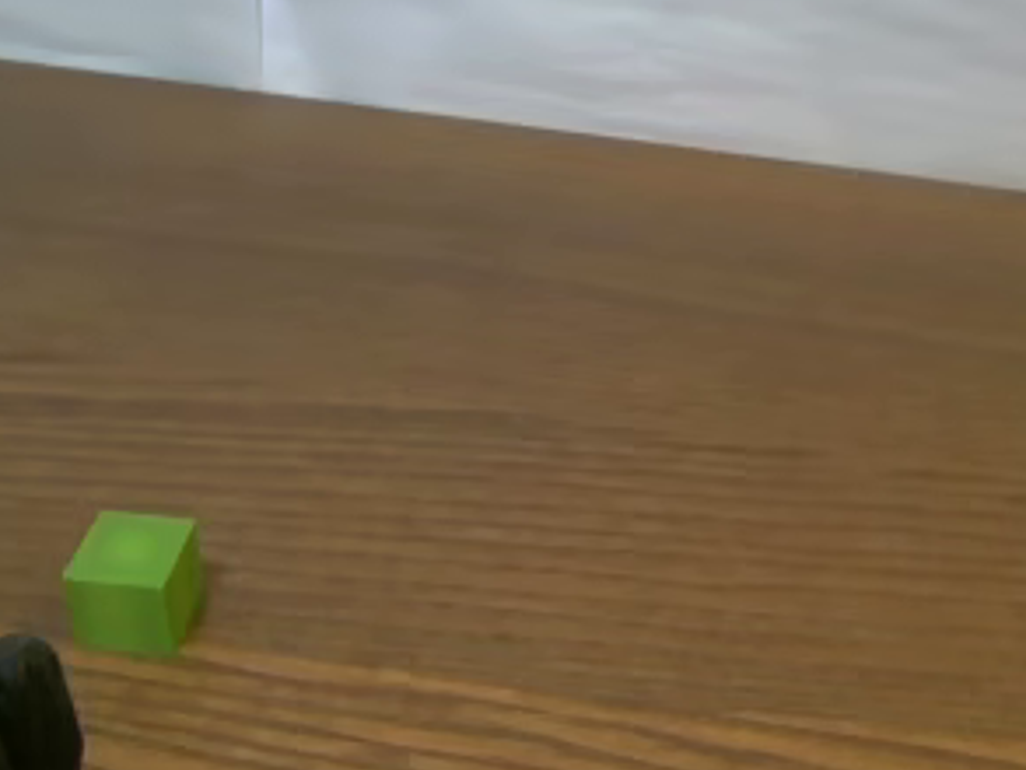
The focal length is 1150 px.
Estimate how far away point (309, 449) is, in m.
0.39
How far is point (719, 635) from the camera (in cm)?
33.3
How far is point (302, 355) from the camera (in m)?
0.43
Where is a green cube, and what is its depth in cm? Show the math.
Pixel: (131, 572)
Endpoints: (133, 516), (133, 649)
Size in the image = 649 - 516 = 133 px
Real size ~ 3.6 cm
Depth = focal length * real size / size in the image = 1150 * 3.6 / 133 = 31.1 cm
